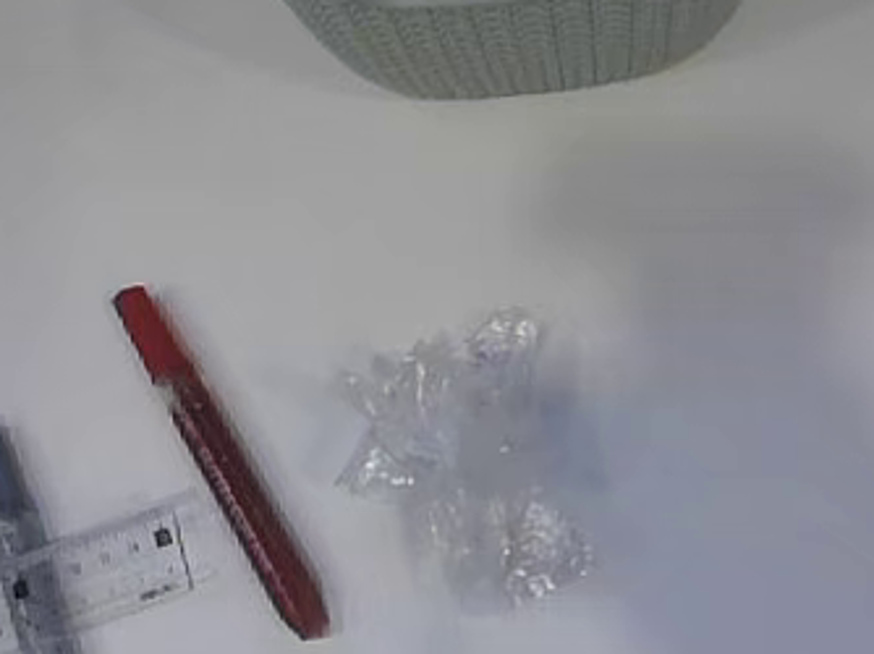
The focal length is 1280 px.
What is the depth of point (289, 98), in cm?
42.8
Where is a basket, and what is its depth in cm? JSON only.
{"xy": [438, 11], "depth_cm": 34.5}
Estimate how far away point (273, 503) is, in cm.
40.1
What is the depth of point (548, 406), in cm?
39.3
